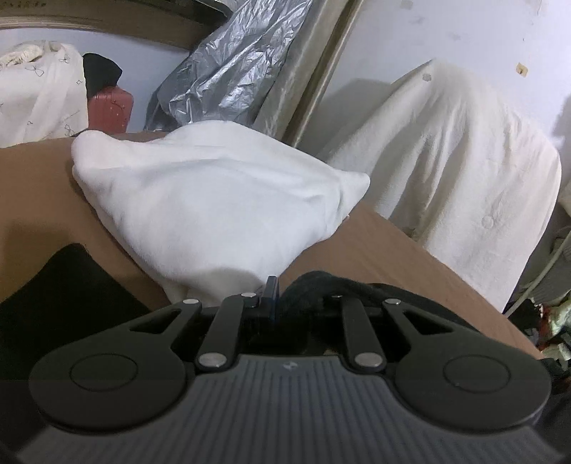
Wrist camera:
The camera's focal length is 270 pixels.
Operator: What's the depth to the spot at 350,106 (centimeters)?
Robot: 111.8 cm.
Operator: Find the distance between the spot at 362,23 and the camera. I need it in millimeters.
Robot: 959 mm.
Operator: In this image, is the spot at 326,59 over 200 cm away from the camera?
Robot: No.
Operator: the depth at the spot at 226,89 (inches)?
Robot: 32.8 in.
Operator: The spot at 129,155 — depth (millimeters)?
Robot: 239 mm.
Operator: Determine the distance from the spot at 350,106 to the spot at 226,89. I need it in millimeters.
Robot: 588 mm.
